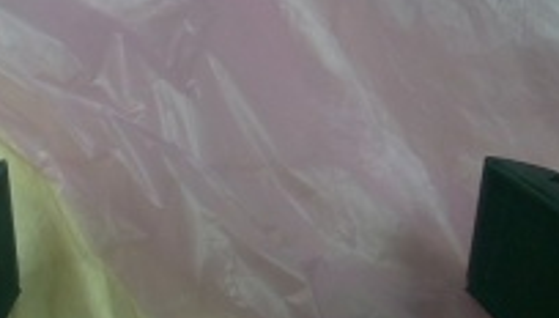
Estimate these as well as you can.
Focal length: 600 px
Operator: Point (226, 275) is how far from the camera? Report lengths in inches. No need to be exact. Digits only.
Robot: 4
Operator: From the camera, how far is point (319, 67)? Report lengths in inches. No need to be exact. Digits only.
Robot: 5
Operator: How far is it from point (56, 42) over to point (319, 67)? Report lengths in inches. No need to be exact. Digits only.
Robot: 2
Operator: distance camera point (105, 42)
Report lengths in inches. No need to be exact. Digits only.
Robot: 5
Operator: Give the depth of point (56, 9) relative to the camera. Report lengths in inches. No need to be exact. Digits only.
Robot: 5
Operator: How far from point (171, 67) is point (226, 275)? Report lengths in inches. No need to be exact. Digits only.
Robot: 2
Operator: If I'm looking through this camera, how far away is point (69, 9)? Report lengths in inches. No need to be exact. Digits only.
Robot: 5
